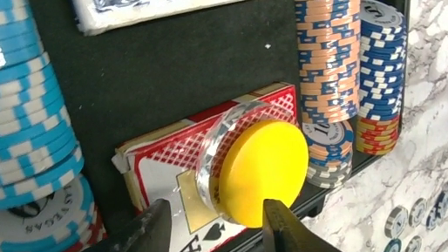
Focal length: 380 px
How much further along its pointing direction must the tool tip go to reach the level of the yellow button at 265,161, in meters?
0.022
Does the direction the gripper faces take it within 0.046 metres of the yellow button at 265,161?
Yes.
